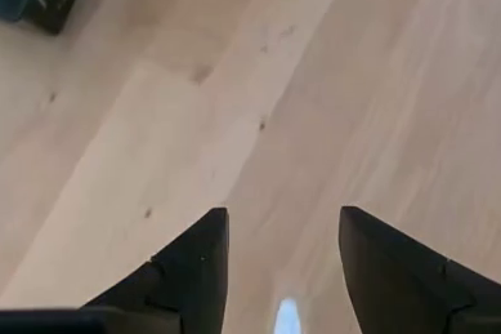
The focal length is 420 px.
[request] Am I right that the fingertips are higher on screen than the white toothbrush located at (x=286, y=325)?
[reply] Yes.
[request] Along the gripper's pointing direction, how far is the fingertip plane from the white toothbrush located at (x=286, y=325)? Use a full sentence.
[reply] Along the gripper's pointing direction, the white toothbrush located at (x=286, y=325) lies ahead of the fingertips by 0.082 metres.
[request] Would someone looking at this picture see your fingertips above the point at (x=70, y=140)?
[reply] No.
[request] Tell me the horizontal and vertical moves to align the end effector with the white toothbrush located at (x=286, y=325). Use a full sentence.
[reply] The planar move that aligns the end effector with the white toothbrush located at (x=286, y=325) is 0.013 metres right and 0.111 metres down.
